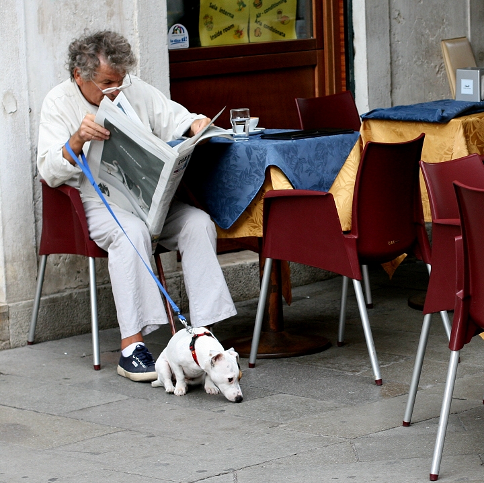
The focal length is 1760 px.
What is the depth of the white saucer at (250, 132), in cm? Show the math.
Endpoints: (227, 132), (265, 129)
True size ≈ 19.6 cm
Size in the image = √((265 − 227)² + (132 − 129)²) = 38 px
Distance = focal length × true size ÷ size in the image = 1760 × 19.6 ÷ 38 = 907.8 cm
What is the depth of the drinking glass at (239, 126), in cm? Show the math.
Endpoints: (239, 108), (241, 140)
True size ≈ 16.1 cm
Size in the image = √((241 − 239)² + (140 − 108)²) = 32 px
Distance = focal length × true size ÷ size in the image = 1760 × 16.1 ÷ 32 = 885.5 cm
